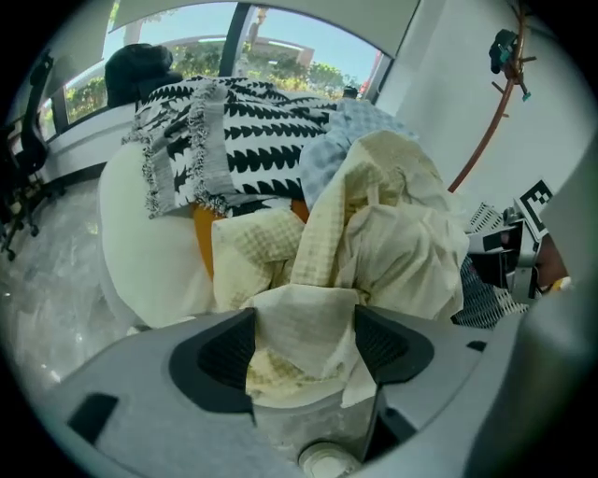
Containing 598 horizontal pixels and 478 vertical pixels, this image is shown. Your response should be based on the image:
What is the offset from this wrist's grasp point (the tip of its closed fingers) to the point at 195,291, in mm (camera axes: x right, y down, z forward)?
(-156, 20, 52)

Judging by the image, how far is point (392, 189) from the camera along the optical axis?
171 millimetres

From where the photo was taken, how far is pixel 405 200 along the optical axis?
181mm

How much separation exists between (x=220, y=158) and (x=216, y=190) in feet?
0.171

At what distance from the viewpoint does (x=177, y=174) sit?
0.156 metres

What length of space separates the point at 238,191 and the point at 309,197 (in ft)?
0.277

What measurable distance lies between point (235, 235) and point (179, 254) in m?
0.123

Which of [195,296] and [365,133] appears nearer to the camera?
[195,296]

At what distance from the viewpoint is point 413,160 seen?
0.170 metres

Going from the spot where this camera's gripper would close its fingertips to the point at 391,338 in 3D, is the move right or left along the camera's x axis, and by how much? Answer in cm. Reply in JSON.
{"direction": "right", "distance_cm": 3.0}

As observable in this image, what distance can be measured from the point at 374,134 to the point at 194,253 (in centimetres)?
29.1

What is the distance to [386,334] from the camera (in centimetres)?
5.2

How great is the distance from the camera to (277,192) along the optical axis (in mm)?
164

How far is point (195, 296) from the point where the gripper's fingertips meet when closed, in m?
0.166

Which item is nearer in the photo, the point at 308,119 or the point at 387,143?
the point at 387,143

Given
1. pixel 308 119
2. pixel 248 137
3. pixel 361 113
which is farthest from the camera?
pixel 308 119

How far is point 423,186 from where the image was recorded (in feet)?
0.567

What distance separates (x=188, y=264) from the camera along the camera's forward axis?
16.3 cm

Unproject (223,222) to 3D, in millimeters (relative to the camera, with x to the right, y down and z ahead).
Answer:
(-70, -14, 114)

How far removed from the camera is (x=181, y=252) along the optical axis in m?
0.161

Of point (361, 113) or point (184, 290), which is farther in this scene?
point (361, 113)

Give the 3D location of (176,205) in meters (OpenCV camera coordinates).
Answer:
(-0.175, -0.046, 0.153)

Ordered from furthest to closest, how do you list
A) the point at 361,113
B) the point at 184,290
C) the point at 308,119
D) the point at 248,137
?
the point at 308,119, the point at 361,113, the point at 248,137, the point at 184,290

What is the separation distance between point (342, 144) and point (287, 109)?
0.197m

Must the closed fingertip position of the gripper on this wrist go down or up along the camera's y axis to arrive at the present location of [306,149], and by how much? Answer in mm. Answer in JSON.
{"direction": "up", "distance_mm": 171}

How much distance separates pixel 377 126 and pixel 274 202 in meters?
0.242

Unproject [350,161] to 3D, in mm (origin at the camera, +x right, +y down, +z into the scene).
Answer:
(49, -81, 131)
